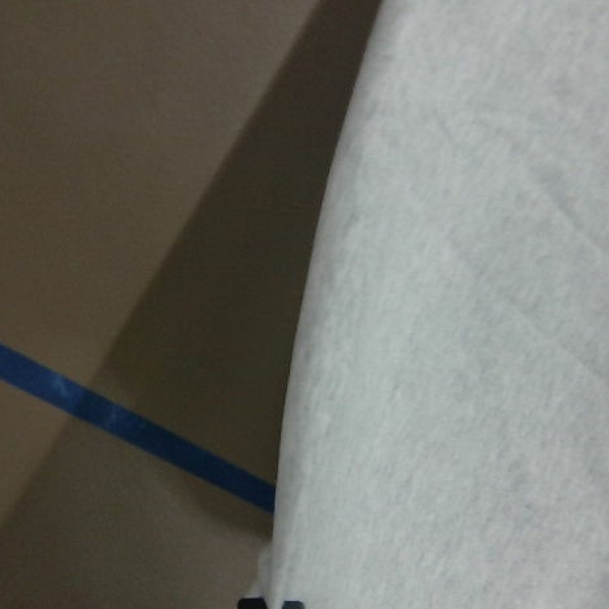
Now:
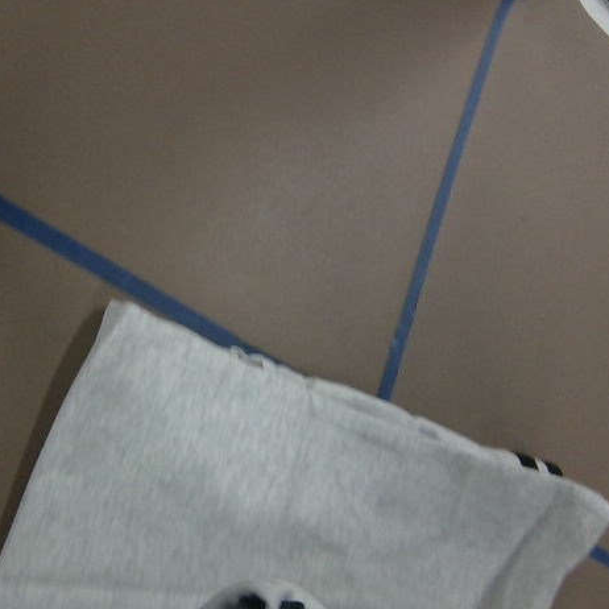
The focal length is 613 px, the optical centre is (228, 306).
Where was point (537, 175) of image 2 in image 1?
out of view
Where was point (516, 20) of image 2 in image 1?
out of view
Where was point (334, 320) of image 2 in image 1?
out of view
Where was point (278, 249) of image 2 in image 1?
out of view
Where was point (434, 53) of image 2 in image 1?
out of view
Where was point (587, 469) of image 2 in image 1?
out of view
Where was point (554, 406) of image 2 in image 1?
out of view
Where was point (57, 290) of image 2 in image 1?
out of view
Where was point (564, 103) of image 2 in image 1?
out of view
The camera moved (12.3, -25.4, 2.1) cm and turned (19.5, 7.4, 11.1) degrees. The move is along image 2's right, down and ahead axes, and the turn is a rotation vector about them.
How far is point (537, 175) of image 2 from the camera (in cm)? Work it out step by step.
Match in image 1: out of view, so can't triangulate
Estimated depth ≈ 44.3 cm
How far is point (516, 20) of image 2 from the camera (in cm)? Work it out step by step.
Match in image 1: out of view, so can't triangulate
Estimated depth ≈ 45.8 cm
